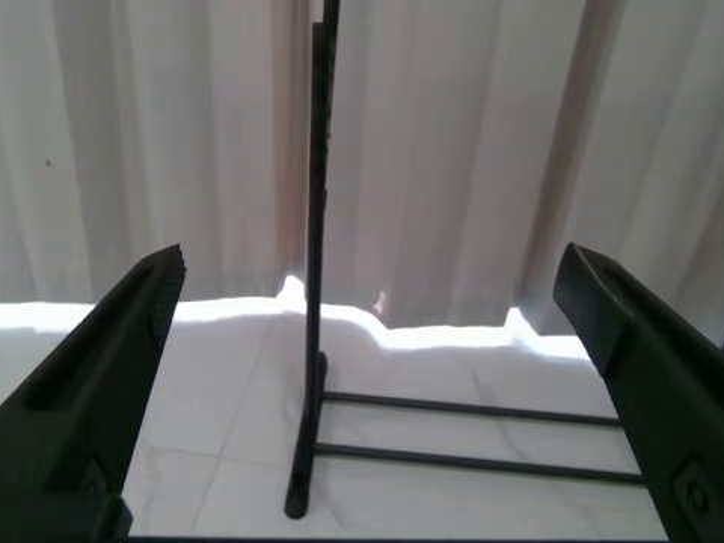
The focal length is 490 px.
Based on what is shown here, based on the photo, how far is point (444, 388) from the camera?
3.745 feet

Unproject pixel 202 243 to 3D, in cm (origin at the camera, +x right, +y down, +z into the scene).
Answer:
(-39.8, -6.9, 119.2)

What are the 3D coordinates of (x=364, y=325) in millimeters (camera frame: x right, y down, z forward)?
(1, 136, 1247)

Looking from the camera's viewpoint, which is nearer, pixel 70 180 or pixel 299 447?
pixel 299 447

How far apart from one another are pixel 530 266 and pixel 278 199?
61.3 centimetres

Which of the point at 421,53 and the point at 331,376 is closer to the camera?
the point at 421,53

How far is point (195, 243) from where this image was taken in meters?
1.19

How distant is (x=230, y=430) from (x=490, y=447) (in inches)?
20.97

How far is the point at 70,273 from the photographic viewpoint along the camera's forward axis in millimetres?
1190

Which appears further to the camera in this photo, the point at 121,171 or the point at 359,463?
the point at 121,171

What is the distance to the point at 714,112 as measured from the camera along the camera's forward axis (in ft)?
3.25

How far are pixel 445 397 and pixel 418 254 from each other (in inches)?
12.96

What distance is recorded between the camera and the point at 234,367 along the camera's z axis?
1129mm

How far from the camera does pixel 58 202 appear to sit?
1101 mm

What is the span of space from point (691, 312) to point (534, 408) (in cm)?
45.4

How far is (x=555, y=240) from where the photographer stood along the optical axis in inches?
44.94

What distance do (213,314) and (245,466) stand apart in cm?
47.0

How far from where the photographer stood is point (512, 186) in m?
1.08

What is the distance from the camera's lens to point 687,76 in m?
0.96

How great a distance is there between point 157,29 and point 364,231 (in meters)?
0.60

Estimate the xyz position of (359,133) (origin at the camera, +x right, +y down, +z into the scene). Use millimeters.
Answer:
(-8, -288, 1028)
